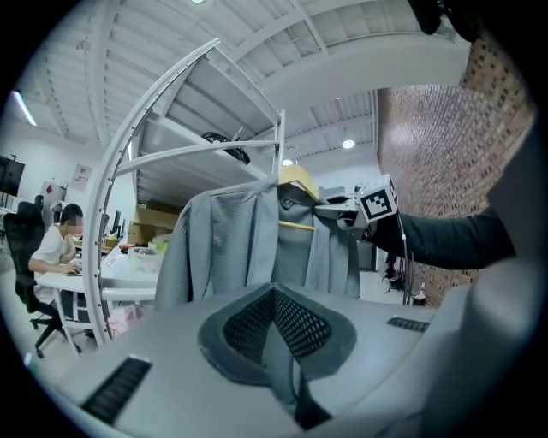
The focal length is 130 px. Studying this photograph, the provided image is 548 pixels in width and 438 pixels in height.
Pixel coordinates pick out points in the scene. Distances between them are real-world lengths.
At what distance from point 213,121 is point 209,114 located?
7.7 cm

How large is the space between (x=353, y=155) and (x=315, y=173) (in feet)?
7.261

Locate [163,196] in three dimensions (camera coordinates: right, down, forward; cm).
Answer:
(-108.8, -19.5, 102.0)

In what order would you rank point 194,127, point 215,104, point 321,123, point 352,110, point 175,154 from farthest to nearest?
point 321,123 > point 352,110 > point 194,127 > point 215,104 > point 175,154

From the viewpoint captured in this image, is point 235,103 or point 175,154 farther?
point 235,103

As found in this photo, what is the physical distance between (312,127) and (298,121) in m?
0.752

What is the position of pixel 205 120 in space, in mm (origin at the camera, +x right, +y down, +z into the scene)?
(-508, -709, 754)

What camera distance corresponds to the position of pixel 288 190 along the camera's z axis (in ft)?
0.988

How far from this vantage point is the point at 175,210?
138.5 cm

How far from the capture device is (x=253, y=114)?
0.731 metres

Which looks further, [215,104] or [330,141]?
[330,141]

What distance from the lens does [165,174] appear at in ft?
1.969

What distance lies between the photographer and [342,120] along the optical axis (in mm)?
4375

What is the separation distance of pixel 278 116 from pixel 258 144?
0.384 metres

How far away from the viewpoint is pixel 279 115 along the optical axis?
2.508 feet

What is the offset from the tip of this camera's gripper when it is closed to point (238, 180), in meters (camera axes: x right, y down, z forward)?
(-0.206, -0.250, 0.563)

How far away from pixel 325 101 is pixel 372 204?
62.17 inches

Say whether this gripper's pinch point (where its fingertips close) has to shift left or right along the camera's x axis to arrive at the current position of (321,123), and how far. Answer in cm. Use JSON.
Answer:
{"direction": "right", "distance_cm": 200.7}

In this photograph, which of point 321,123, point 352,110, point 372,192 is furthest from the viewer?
point 321,123

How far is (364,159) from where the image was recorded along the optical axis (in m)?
5.408

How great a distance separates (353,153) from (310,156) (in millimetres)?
2355

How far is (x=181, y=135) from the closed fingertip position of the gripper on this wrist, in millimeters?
487

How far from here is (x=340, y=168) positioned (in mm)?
6003

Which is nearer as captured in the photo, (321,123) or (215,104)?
(215,104)

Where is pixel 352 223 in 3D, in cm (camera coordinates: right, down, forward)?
(19.1, 1.8, 29.2)

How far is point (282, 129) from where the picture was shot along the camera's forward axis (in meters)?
0.726
